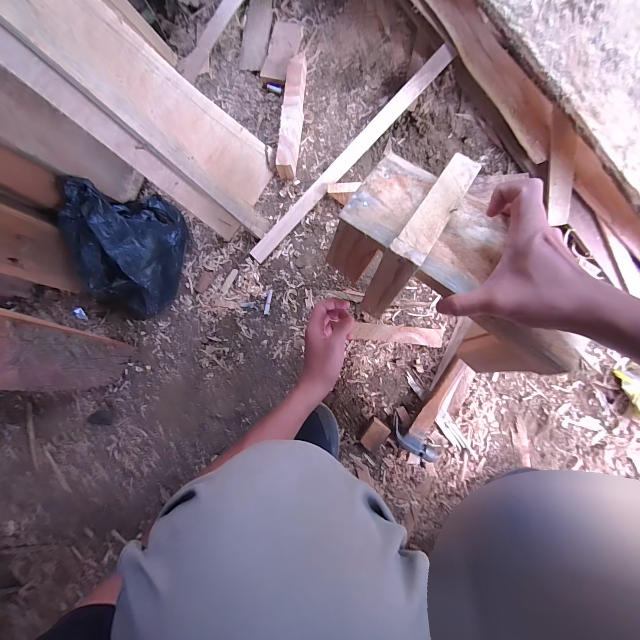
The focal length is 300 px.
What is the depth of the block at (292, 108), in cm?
54.6
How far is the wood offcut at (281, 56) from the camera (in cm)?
56.1
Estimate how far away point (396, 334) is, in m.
0.530
